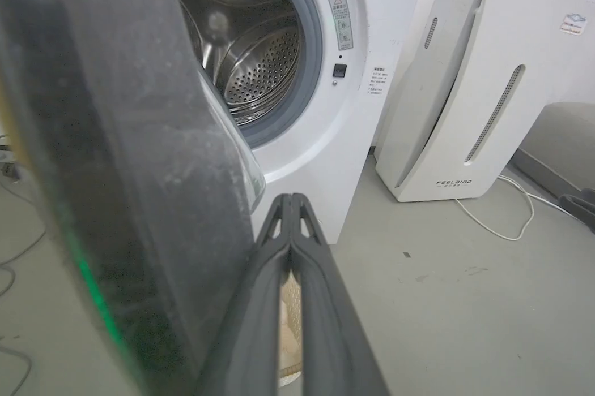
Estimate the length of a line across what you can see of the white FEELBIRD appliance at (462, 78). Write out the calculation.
True span ~ 40.9 cm
Edge pixels: (415, 57), (539, 112)
Span in pixels = sqrt((539 - 415)**2 + (112 - 57)**2) = 136 px
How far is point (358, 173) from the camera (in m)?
0.614
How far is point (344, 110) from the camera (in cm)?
51.8
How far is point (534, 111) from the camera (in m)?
0.791
